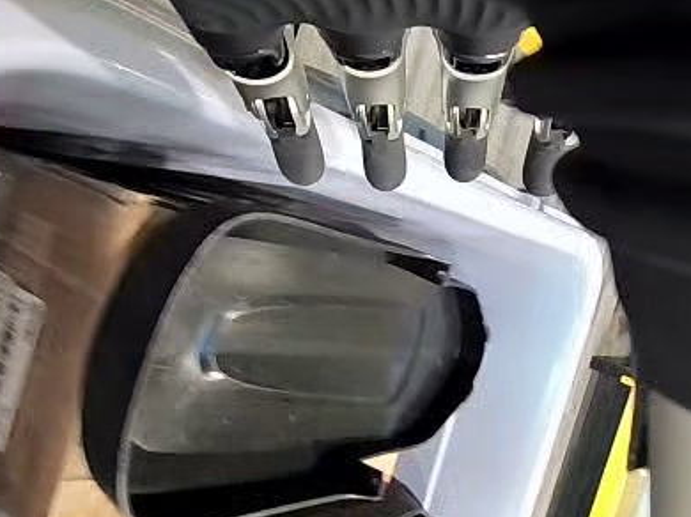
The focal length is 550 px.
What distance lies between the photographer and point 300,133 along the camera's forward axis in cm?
15.8

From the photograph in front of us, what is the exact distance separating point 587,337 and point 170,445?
0.287 m

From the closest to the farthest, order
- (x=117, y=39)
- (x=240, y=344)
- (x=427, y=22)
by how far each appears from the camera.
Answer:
(x=427, y=22), (x=117, y=39), (x=240, y=344)

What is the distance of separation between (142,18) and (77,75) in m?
0.019

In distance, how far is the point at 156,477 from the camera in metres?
0.233

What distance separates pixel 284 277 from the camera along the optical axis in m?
0.270

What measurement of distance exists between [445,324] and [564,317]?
8.8cm

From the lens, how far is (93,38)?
130mm

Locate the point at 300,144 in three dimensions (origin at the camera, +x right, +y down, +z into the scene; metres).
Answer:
(-0.012, -0.032, 0.163)

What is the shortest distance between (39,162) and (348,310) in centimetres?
15.8

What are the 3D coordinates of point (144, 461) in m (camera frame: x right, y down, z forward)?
(-0.080, 0.082, 0.231)

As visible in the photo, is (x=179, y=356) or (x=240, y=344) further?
(x=240, y=344)

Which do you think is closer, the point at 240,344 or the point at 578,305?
the point at 240,344

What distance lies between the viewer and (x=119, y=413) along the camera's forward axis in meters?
0.199

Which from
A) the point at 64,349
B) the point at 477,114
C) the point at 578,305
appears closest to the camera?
the point at 477,114

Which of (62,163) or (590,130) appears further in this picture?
(62,163)

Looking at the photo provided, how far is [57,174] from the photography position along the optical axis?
252mm

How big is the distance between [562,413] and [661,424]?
35.5 cm

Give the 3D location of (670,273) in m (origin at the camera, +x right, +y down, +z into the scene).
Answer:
(0.033, 0.001, 0.053)

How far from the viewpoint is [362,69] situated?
146mm

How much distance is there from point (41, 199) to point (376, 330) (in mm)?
179

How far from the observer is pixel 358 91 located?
0.153 meters

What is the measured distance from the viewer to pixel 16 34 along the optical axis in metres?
0.121
